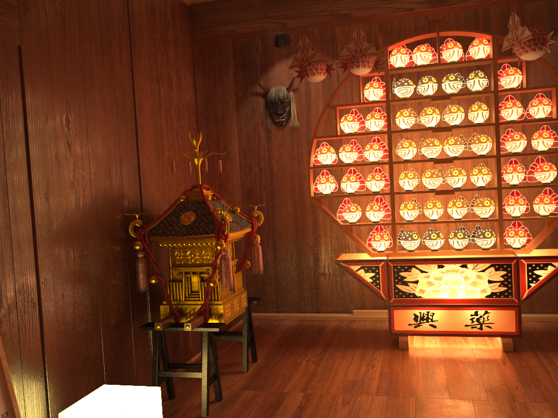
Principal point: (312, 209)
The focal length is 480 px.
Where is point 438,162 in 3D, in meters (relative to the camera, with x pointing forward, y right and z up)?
(3.39, 0.89, 0.33)

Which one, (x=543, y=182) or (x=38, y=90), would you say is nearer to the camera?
(x=38, y=90)

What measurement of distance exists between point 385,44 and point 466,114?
0.89m

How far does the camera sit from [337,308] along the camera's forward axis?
4.24 metres

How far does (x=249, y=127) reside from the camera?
4.33 metres

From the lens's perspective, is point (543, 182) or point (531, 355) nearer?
point (531, 355)

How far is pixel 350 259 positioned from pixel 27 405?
236 centimetres

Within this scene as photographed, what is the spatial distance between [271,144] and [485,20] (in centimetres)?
204

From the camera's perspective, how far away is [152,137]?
2947 millimetres

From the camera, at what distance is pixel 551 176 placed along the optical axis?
3234 millimetres

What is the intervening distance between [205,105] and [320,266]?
1.68 m

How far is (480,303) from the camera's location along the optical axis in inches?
128

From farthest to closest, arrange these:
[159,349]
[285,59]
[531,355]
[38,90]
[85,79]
[285,59], [531,355], [159,349], [85,79], [38,90]

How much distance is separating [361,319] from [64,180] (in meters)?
2.66

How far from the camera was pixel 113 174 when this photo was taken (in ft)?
8.39

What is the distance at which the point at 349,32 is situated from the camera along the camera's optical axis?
4094mm

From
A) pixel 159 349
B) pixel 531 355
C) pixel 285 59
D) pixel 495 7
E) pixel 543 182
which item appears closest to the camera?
pixel 159 349

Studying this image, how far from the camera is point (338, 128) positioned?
11.7ft

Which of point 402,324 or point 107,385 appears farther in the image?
point 402,324

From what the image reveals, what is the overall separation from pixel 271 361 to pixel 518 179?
6.83 feet

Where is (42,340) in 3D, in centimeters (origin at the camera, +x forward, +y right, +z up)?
(203, -114, -56)

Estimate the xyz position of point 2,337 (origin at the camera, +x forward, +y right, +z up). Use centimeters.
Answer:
(184, -119, -49)

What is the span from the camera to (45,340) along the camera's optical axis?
80.3 inches
